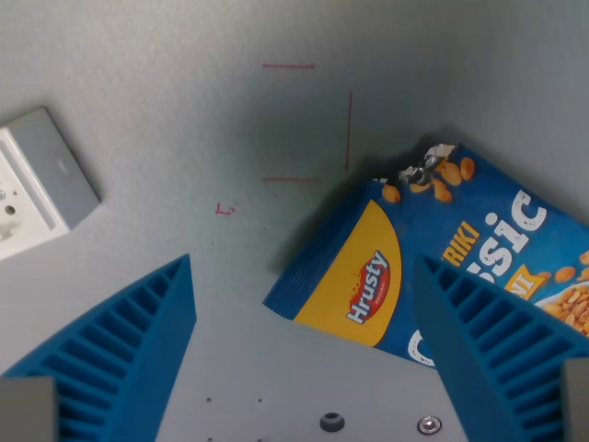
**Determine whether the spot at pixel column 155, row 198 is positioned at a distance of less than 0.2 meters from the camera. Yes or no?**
no

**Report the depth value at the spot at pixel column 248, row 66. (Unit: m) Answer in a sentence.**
By my estimate, the spot at pixel column 248, row 66 is 0.310 meters from the camera.

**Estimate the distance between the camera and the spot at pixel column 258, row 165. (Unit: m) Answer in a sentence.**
The camera is separated from the spot at pixel column 258, row 165 by 0.334 meters.

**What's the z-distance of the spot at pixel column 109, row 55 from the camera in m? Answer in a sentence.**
The estimated depth of the spot at pixel column 109, row 55 from the camera is 0.306 meters.

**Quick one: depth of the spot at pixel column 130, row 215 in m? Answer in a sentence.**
The camera is separated from the spot at pixel column 130, row 215 by 0.347 meters.

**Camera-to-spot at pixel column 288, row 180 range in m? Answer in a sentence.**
The camera sees the spot at pixel column 288, row 180 at a depth of 0.339 meters.

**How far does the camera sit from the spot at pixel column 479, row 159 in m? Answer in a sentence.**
The spot at pixel column 479, row 159 appears at a camera distance of 0.306 meters.

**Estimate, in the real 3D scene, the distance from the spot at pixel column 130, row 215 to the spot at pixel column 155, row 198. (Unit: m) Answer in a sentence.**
In the real scene, the spot at pixel column 130, row 215 and the spot at pixel column 155, row 198 are separated by 0.021 meters, point to point.

